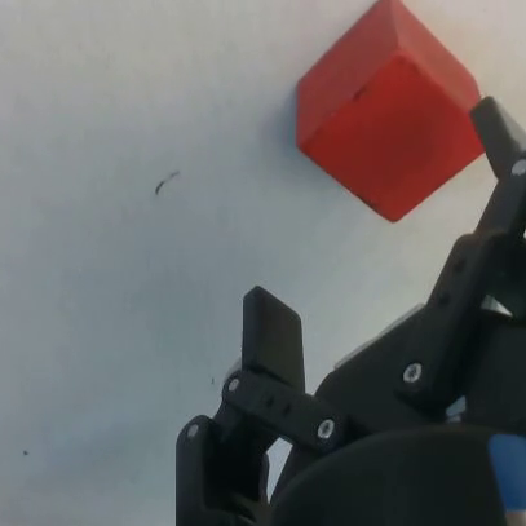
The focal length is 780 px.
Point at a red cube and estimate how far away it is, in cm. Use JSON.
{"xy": [388, 109], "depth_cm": 26.2}
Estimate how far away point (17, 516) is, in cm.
52.1
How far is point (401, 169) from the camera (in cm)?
27.8
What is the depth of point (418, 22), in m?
0.288
